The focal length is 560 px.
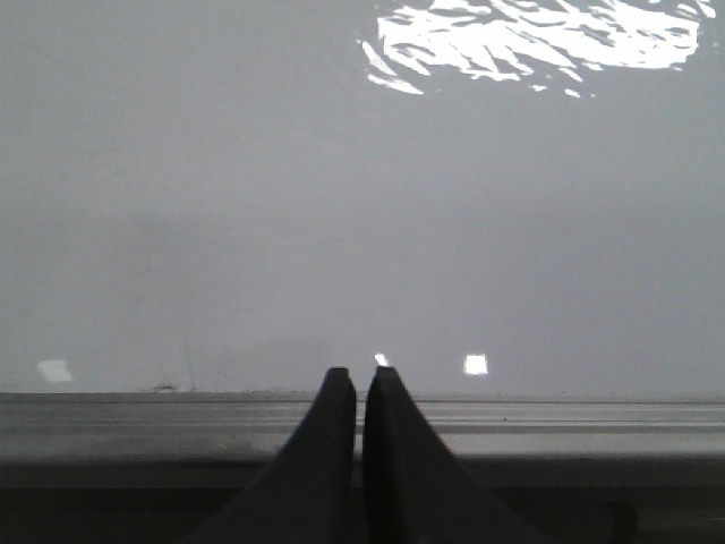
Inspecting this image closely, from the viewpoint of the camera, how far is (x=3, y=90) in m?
0.181

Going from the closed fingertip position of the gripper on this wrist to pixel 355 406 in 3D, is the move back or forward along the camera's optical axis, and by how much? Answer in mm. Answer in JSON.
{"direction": "back", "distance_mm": 19}

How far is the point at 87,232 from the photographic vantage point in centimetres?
17.7

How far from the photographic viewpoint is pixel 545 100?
0.184 meters

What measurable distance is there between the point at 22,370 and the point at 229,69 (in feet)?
0.372

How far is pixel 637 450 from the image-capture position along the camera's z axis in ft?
0.541

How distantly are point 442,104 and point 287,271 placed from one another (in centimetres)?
7.4

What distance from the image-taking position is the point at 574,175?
0.597ft

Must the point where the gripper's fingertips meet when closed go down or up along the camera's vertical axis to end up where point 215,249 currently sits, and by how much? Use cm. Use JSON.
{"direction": "up", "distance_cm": 3.3}

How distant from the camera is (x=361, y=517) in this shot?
0.451 feet

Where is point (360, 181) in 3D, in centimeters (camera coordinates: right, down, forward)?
(-0.1, -2.2, 18.0)

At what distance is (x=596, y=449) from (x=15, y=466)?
0.166 m

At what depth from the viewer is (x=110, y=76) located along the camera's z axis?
7.16 inches

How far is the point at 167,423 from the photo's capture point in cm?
16.6

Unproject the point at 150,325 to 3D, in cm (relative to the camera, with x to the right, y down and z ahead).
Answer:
(-6.6, 2.4, 17.4)

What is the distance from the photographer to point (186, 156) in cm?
18.0

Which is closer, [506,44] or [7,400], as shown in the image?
[7,400]

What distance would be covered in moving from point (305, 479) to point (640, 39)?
7.14 inches

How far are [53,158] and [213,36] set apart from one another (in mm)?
64

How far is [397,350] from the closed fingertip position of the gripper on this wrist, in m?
0.060

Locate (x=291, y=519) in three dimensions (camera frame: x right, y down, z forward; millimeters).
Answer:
(-8, 31, 65)

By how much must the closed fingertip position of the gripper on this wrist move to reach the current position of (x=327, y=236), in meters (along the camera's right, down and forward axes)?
(-0.011, -0.037, 0.062)
